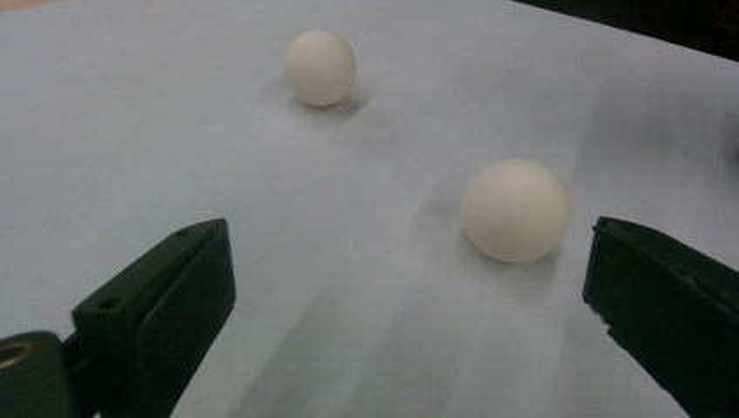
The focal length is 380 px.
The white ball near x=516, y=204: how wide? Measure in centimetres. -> 3.8 cm
